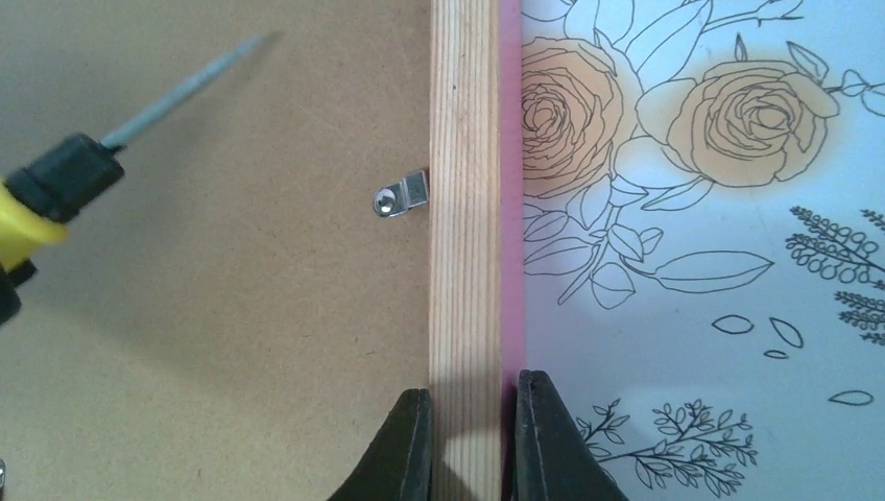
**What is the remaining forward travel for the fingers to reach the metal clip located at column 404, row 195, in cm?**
2.6

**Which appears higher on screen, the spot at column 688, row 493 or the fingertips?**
the fingertips

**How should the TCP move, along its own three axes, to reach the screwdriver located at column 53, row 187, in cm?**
left 9.1; up 4.2; forward 2.3

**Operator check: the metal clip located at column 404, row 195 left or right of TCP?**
left

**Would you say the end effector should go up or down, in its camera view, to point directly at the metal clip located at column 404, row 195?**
up

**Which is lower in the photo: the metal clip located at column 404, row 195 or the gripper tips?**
the gripper tips

